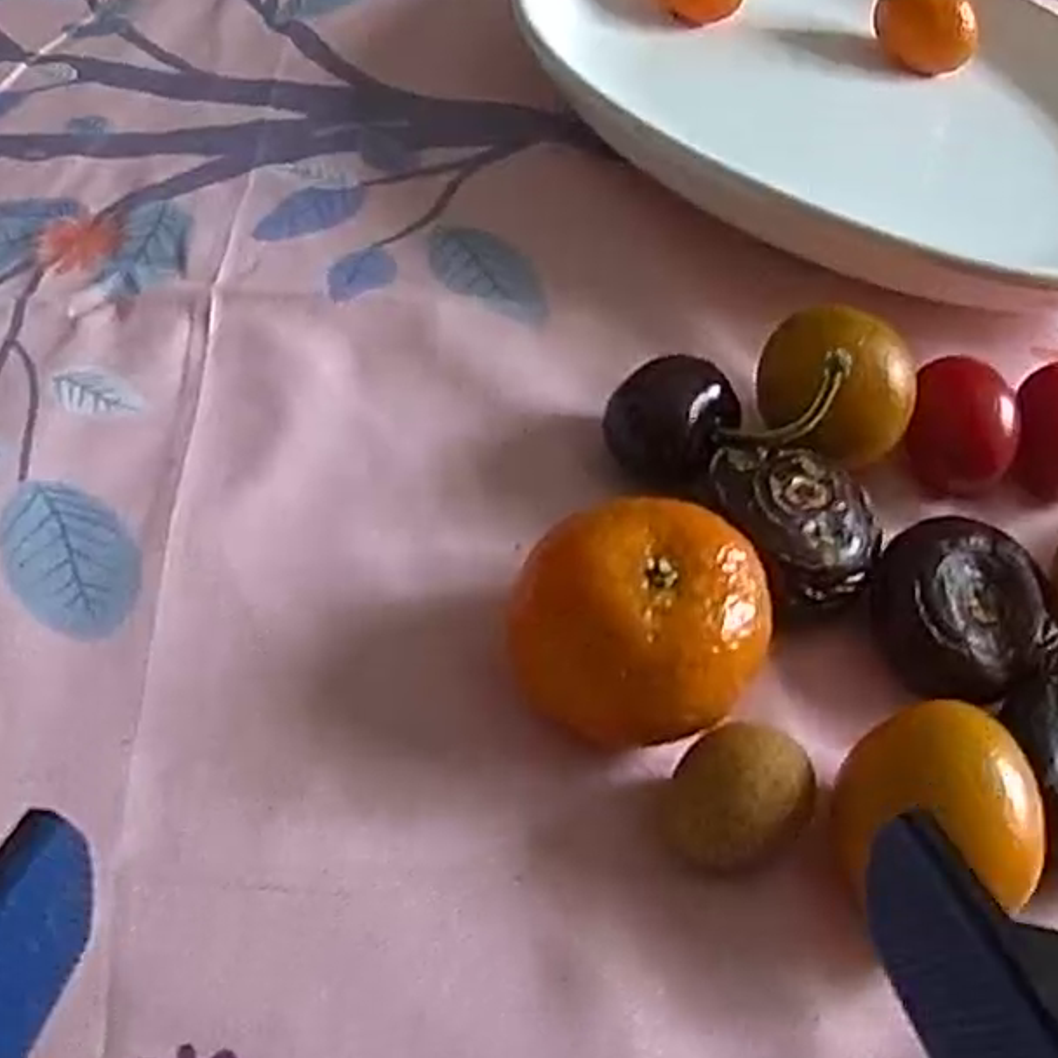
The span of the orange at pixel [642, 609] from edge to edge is 4.4 centimetres.
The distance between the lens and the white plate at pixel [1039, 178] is 32.0 centimetres.
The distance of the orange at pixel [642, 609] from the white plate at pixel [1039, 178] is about 26.3 centimetres.
